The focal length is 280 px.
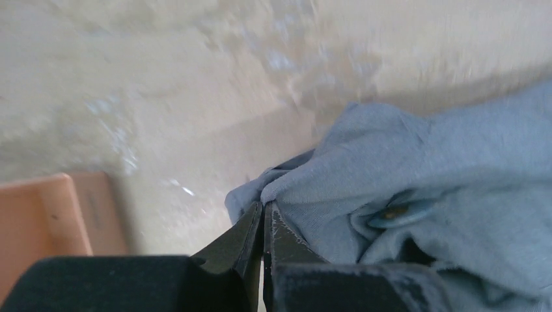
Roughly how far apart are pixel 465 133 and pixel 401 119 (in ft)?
0.17

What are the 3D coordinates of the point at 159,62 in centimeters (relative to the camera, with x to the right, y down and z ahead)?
(-10.6, -8.5, 24.4)

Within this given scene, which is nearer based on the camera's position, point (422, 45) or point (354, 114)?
point (354, 114)

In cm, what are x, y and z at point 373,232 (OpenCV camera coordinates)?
(7.7, 6.1, 22.9)

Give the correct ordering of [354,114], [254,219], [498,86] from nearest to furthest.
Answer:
[254,219] → [354,114] → [498,86]

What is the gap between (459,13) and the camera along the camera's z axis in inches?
9.39

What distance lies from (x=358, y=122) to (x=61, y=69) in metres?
0.26

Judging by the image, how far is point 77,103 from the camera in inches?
9.69

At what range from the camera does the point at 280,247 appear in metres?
0.09

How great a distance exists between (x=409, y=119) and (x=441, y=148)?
34 mm

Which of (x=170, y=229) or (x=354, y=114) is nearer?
(x=354, y=114)

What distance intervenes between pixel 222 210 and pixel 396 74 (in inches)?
7.51

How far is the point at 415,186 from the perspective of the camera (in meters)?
0.21

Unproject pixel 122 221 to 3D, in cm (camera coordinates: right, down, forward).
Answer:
(-14.0, 5.5, 24.5)

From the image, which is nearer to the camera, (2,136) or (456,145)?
(456,145)

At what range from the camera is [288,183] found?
0.564ft

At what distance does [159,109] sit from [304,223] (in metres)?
0.16

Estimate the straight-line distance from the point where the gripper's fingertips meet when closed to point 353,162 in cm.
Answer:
7.6

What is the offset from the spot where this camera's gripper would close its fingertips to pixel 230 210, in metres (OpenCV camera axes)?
(-0.034, 0.018, 0.084)

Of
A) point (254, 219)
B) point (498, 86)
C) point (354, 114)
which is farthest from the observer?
point (498, 86)

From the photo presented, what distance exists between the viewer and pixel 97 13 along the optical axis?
0.25 metres

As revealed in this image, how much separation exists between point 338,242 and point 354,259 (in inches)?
0.82

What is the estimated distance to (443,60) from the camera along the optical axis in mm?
239

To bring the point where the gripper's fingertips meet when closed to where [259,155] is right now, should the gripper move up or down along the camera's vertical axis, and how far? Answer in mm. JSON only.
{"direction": "up", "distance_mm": 28}

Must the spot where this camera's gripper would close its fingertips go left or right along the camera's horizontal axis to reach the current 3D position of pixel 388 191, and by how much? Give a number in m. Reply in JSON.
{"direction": "right", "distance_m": 0.089}

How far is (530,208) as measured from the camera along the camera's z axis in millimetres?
226

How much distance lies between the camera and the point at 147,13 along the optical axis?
24.5cm
